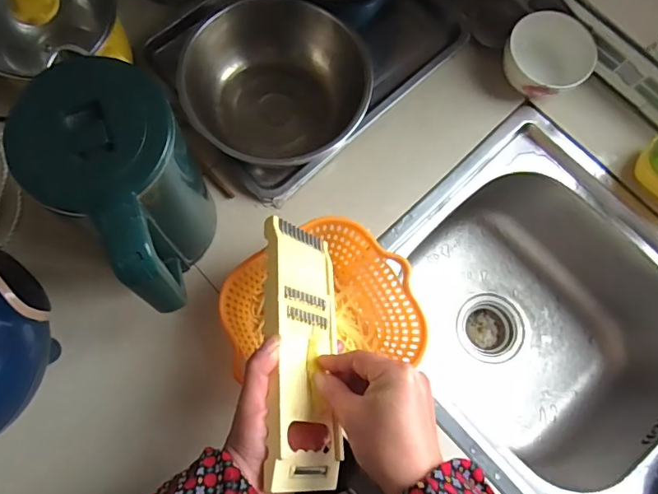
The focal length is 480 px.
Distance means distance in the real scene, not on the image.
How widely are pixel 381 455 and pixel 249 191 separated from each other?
355 mm

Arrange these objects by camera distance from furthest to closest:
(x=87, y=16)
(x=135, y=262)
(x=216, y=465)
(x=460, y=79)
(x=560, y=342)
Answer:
(x=560, y=342)
(x=460, y=79)
(x=87, y=16)
(x=216, y=465)
(x=135, y=262)

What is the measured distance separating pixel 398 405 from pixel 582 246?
549 millimetres

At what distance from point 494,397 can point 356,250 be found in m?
0.40

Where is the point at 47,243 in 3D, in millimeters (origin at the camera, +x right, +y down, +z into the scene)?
(-340, -4, 541)

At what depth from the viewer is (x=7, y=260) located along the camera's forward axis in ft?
1.52

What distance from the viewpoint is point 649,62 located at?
2.095ft

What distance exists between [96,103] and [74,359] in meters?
0.38

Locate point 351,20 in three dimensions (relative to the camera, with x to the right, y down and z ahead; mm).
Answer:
(27, -299, 630)

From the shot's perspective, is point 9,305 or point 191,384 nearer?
point 9,305

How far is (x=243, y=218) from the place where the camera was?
1.964 ft

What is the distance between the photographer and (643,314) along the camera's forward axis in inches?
28.94

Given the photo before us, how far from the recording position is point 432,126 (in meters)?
0.66

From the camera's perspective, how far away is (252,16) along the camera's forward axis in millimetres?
558

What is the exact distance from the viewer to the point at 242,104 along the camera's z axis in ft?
2.06

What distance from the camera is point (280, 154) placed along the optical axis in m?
0.61

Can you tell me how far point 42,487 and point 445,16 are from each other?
2.784 feet

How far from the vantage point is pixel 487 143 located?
662mm

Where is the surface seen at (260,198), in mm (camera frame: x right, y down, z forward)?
(-89, -61, 596)

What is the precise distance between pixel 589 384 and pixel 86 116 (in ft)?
2.62

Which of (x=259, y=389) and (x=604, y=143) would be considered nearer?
(x=259, y=389)

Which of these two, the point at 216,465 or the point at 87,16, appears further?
the point at 87,16

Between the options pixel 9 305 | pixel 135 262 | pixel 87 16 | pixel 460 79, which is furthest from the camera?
pixel 460 79
